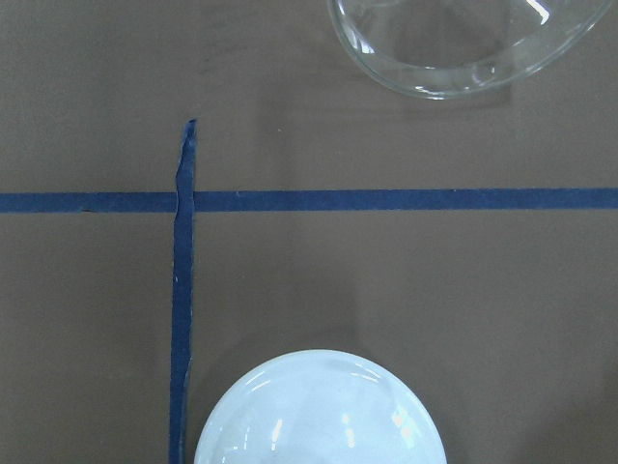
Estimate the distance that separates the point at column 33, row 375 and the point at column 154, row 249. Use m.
0.081m
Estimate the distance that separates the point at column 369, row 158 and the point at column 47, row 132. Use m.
0.156m
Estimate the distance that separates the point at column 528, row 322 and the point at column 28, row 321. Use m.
0.232m
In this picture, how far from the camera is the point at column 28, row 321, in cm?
21.0cm
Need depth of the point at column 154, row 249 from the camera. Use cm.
21.1cm
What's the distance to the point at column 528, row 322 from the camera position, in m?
0.204m
